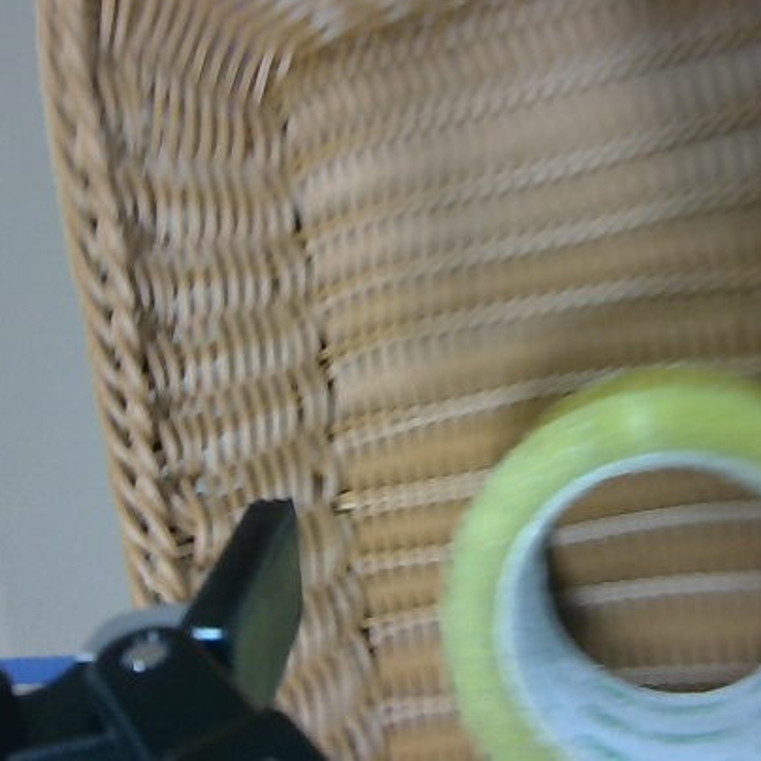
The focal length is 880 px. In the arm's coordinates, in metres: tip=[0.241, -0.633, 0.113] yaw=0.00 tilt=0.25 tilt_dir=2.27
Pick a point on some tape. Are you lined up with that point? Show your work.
Tape: pixel (535, 699)
Spot straight below the gripper: (588, 464)
Error right in the picture ≈ -0.015 m
Error up in the picture ≈ -0.061 m
Picture right, in the arm's axes = (cos(yaw), sin(yaw)) = (cos(0.00), sin(0.00)) = (1.000, 0.000)
Picture up, in the arm's axes = (-sin(yaw), cos(yaw)) = (0.000, 1.000)
Move = error right × picture right + error up × picture up = -0.015 × (1.000, 0.000) + (-0.061) × (0.000, 1.000) = (-0.015, -0.061) m
New position = tip + move = (0.241, -0.633) + (-0.015, -0.061) = (0.226, -0.694) m
Length of the move = √((-0.015)² + (-0.061)²) = 0.063 m
Lined up (within 0.02 m)? 0.063 ≥ 0.02, so no
